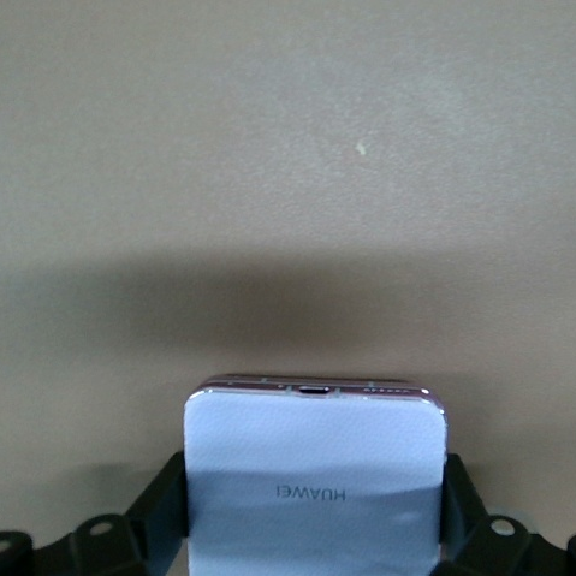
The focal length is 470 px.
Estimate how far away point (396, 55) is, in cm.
12.5
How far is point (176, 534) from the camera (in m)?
0.138
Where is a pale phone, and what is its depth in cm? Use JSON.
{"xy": [315, 474], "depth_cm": 13.0}
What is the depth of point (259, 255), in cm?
13.3
